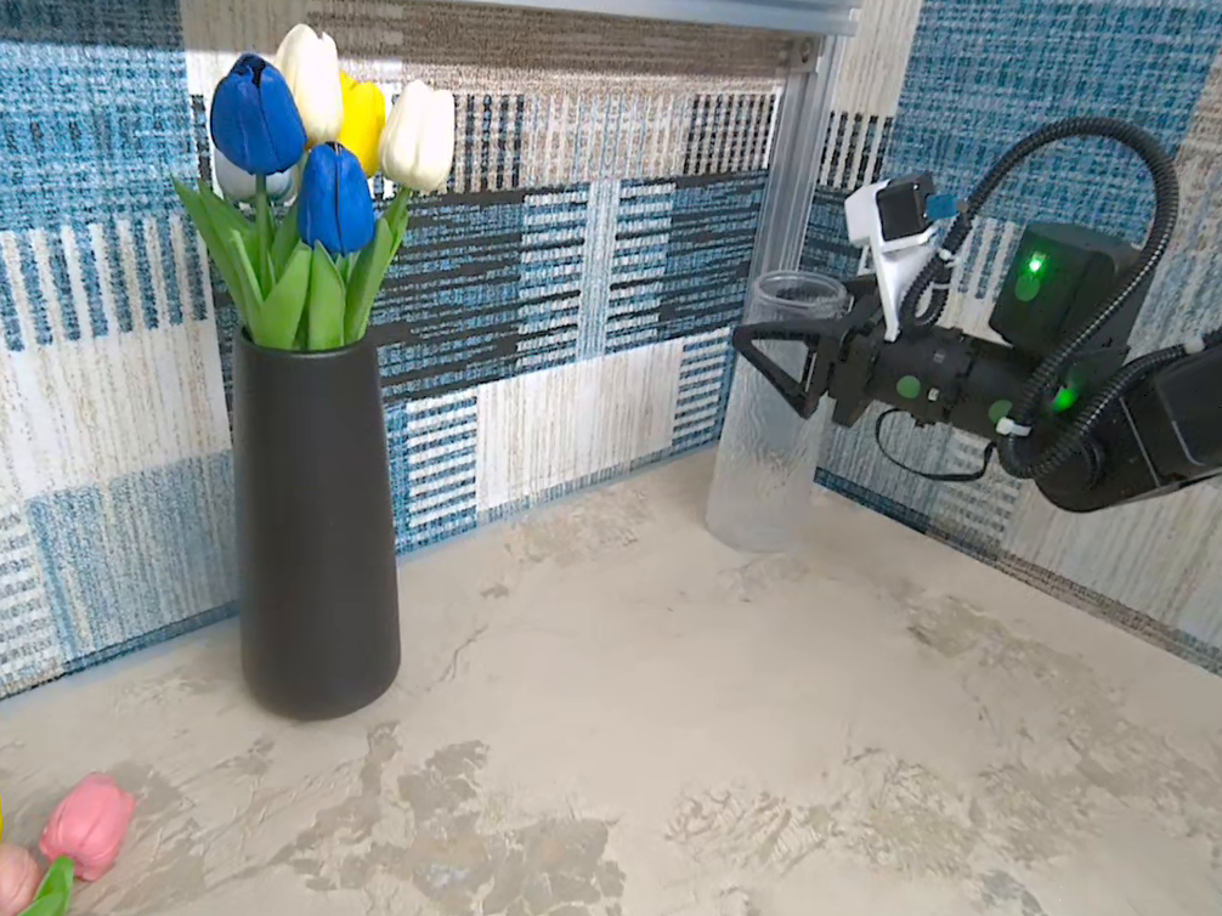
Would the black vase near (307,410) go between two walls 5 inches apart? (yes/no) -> yes
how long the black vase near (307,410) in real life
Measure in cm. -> 21 centimetres
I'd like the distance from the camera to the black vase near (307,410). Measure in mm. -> 409 millimetres
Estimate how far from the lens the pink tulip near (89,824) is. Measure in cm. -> 39 centimetres
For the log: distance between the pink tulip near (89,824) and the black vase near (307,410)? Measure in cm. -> 21 centimetres
